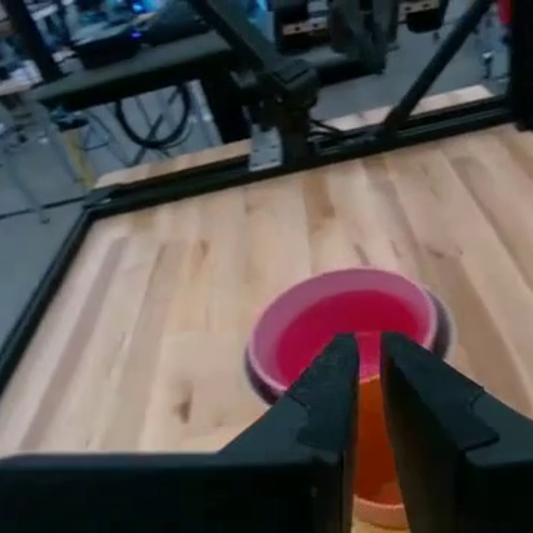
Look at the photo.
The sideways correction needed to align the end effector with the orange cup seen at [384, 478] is 2.7 centimeters right.
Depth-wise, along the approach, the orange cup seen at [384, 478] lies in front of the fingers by 15.4 centimeters.
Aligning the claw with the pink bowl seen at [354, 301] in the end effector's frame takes 1.4 centimeters right and 11.9 centimeters down.
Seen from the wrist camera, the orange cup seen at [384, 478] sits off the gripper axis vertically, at 18.2 centimeters down.
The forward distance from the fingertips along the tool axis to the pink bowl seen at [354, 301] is 30.5 centimeters.
